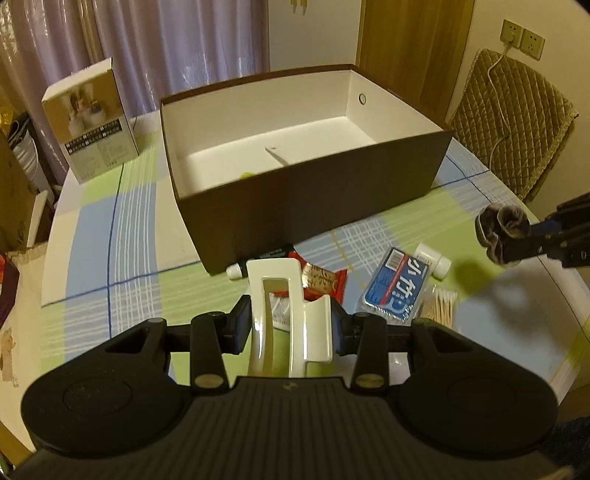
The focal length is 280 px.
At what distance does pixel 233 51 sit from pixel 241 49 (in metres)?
0.045

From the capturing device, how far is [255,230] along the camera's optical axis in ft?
0.898

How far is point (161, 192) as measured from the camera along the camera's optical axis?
381mm

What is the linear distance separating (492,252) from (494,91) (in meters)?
0.825

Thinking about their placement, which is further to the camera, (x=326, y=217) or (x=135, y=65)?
(x=135, y=65)

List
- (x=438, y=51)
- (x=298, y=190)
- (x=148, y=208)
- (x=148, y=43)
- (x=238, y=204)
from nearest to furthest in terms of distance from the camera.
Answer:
(x=238, y=204)
(x=298, y=190)
(x=148, y=208)
(x=438, y=51)
(x=148, y=43)

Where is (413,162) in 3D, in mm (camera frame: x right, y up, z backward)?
(151, 89, -304)

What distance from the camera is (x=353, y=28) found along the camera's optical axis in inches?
23.76

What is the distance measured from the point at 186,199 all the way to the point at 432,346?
0.196m

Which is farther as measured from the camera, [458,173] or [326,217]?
[458,173]

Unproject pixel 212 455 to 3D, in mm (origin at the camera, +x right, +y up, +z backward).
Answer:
(-14, -40, -37)

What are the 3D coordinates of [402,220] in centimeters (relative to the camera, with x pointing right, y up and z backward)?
(15.3, 2.0, -35.3)

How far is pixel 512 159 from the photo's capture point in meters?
0.655

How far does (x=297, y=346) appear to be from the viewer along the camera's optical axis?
132 mm

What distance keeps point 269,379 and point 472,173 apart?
52.4cm

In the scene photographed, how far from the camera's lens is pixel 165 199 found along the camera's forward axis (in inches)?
14.69

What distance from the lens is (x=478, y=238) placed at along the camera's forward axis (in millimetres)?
207

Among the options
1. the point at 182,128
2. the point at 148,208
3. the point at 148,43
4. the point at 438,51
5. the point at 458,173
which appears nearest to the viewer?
the point at 148,208

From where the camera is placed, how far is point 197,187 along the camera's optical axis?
0.384 meters

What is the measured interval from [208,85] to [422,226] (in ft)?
1.221

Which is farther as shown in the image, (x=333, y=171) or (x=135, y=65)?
(x=135, y=65)

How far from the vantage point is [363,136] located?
0.473m

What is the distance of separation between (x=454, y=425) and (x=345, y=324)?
0.070 metres
